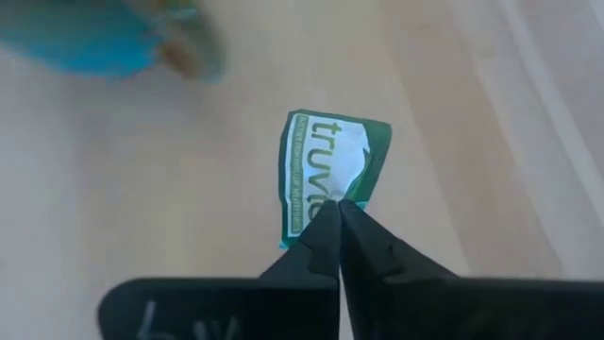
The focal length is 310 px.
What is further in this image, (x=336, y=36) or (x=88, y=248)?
(x=336, y=36)

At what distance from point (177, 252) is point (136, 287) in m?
0.13

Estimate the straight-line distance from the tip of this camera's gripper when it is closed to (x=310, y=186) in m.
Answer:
0.01

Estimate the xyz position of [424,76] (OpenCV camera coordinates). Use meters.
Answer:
(0.074, -0.057, 0.183)

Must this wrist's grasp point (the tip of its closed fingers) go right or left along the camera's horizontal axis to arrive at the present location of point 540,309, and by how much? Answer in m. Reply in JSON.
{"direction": "right", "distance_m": 0.016}

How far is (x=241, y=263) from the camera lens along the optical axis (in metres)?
0.15

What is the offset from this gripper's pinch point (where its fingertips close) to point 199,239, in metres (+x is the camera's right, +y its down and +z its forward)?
(-0.062, 0.017, 0.046)

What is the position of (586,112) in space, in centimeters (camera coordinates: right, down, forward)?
(17.3, -3.5, 18.4)

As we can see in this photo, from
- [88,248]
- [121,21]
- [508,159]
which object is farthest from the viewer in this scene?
[508,159]

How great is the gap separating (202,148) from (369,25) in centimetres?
12.6

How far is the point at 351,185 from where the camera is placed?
0.369 feet

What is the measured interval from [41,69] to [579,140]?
31.4 centimetres

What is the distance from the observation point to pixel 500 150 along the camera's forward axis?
17.6 centimetres

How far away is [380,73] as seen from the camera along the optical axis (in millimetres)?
182

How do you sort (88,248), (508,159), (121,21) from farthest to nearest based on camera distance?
1. (508,159)
2. (88,248)
3. (121,21)

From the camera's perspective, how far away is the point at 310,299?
0.03 meters

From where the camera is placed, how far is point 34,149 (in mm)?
161

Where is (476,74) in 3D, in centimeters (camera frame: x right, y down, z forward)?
(10.7, -5.9, 18.6)

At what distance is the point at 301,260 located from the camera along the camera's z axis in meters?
0.07

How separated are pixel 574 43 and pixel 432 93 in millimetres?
103

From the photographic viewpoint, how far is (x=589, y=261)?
0.16 meters

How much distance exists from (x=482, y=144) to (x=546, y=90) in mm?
58

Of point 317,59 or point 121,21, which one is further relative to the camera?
point 317,59

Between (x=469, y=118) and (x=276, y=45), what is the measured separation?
0.398 feet

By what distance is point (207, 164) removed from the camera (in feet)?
0.54

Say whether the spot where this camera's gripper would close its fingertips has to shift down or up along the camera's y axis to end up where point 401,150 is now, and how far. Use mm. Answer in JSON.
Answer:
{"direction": "up", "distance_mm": 30}
